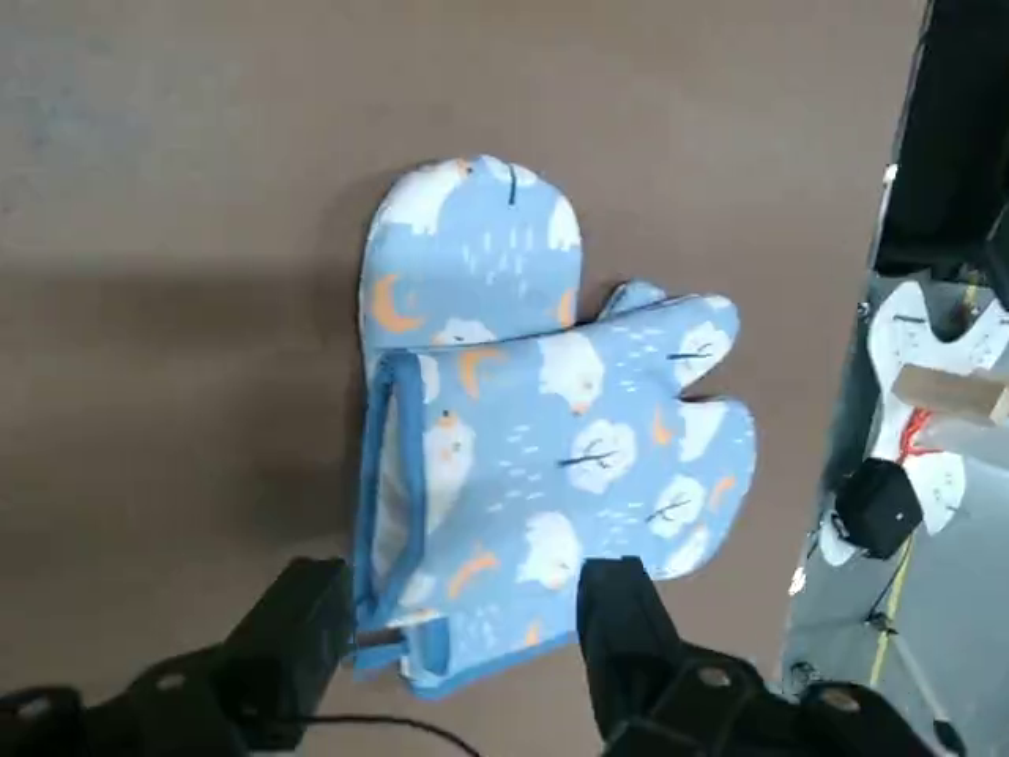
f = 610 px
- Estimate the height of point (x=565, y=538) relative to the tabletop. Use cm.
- Roughly 4.2 centimetres
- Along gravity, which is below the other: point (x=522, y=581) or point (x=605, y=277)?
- Point (x=605, y=277)
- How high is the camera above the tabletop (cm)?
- Roughly 25.8 centimetres
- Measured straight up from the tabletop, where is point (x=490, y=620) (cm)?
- Roughly 1.9 centimetres
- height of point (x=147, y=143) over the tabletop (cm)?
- Roughly 0.0 centimetres
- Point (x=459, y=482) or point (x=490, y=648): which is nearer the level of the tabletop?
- Point (x=490, y=648)
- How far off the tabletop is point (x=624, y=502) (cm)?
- Roughly 3.8 centimetres
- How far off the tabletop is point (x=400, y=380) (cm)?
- Roughly 4.4 centimetres
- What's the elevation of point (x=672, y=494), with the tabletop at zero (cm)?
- Roughly 3.5 centimetres
